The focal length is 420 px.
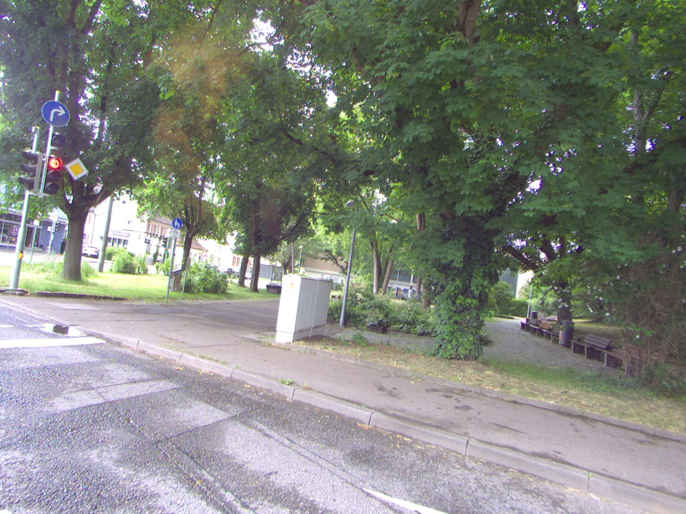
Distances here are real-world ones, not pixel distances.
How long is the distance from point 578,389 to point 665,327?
5.67 ft

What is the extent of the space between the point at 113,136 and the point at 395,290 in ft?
170

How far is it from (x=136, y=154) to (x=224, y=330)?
838 centimetres

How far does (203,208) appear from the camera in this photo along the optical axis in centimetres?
3333

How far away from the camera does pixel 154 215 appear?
25.9 m

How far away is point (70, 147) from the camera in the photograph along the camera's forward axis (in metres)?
14.6

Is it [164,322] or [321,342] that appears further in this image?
[164,322]

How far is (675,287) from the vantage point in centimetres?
766

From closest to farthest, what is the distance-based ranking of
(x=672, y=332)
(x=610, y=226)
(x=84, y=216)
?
(x=610, y=226) < (x=672, y=332) < (x=84, y=216)

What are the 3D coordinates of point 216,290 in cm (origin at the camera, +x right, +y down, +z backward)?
(-658, 167, -2155)

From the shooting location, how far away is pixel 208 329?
9326mm

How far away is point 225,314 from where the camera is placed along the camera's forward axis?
13234mm

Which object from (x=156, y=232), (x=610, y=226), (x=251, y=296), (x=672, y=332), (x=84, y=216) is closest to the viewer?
(x=610, y=226)

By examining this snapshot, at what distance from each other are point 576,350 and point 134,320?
15.4 m

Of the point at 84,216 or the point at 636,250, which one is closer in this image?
the point at 636,250

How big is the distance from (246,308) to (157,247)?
50.9 meters

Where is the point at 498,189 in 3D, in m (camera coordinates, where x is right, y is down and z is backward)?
(3.03, -1.27, -8.47)

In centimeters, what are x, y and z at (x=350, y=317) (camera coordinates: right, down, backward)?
(22, 204, -1474)

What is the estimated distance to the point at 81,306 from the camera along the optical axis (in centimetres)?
992

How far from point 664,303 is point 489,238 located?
3.04 m

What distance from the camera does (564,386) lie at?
26.1 ft

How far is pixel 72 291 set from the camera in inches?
458

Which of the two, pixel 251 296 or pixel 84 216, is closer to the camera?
pixel 84 216
